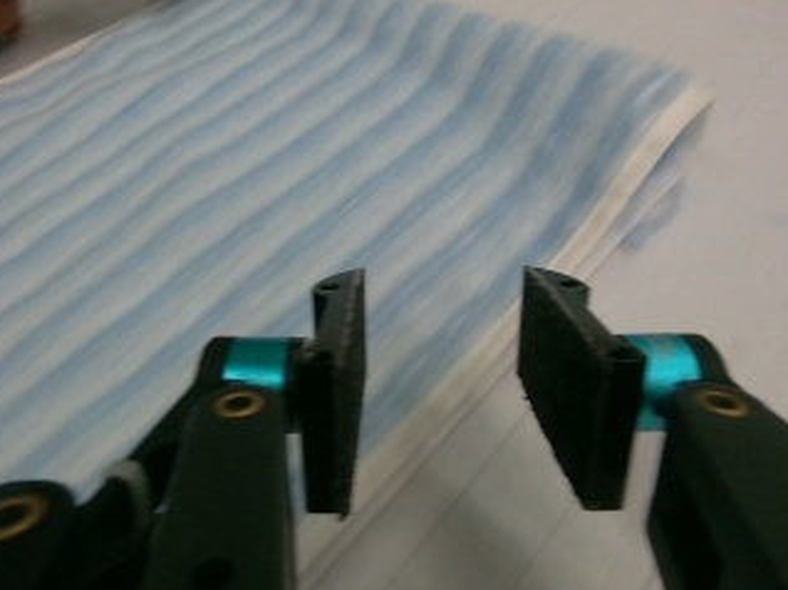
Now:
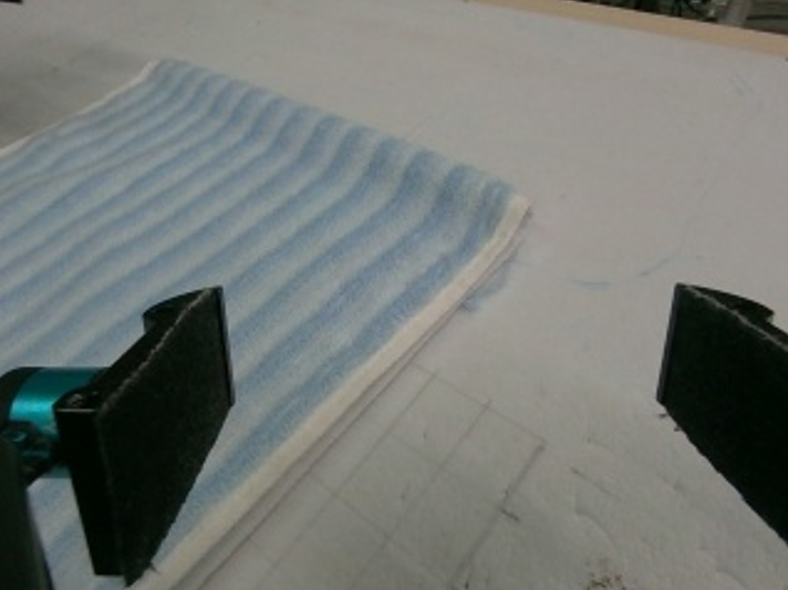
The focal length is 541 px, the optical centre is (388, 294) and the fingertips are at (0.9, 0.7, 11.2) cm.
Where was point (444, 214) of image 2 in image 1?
[586, 121]
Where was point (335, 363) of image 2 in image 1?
[471, 311]
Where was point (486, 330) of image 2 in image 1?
[651, 275]
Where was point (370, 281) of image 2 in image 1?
[508, 210]
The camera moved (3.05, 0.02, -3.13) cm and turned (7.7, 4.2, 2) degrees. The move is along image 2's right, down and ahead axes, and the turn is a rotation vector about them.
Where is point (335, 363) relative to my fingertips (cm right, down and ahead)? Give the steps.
Match in image 1: (471, 311)
Lens distortion: small
Corrected for the turn = (471, 311) rotated by (-7.7, -4.2, -2) degrees = (433, 382)
Disparity in x = 433 − 335 = 98 px
Pixels from centre = 433 − 388 = 45 px
Depth = (focal length × move right − pixels from centre × move ahead) ÷ disparity = (541 × 3.05 − 45 × (-3.13)) ÷ 98 = (1650.05 − (-140.85)) ÷ 98 = 1790.9 ÷ 98 = 18.3 cm
Right of the camera = (x − centre x) × depth ÷ focal length = (335 − 388) × 18.3 ÷ 541 = -1.8 cm
Down from the camera = (y − centre y) × depth ÷ focal length = (363 − 294) × 18.3 ÷ 541 = 2.3 cm
Offset = (right, down, depth) − fingertips = (-1.8, 2.3, 18.3) − (0.9, 0.7, 11.2) = (-2.7, 1.6, 7.1) cm
If I closed now, would that point be between the fingertips? no
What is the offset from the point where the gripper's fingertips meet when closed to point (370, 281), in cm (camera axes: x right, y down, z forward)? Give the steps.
Match in image 1: (508, 210)
Lens distortion: small
Corrected for the turn = (508, 210) rotated by (-7.7, -4.2, -2) degrees = (464, 281)
Disparity in x = 464 − 370 = 94 px
Pixels from centre = 464 − 388 = 76 px
Depth = (focal length × move right − pixels from centre × move ahead) ÷ disparity = (541 × 3.05 − 76 × (-3.13)) ÷ 94 = (1650.05 − (-237.88)) ÷ 94 = 1887.93 ÷ 94 = 20.1 cm
Right of the camera = (x − centre x) × depth ÷ focal length = (370 − 388) × 20.1 ÷ 541 = -0.7 cm
Down from the camera = (y − centre y) × depth ÷ focal length = (281 − 294) × 20.1 ÷ 541 = -0.5 cm
Offset = (right, down, depth) − fingertips = (-0.7, -0.5, 20.1) − (0.9, 0.7, 11.2) = (-1.6, -1.2, 8.9) cm
If I closed now, would that point be between the fingertips? no
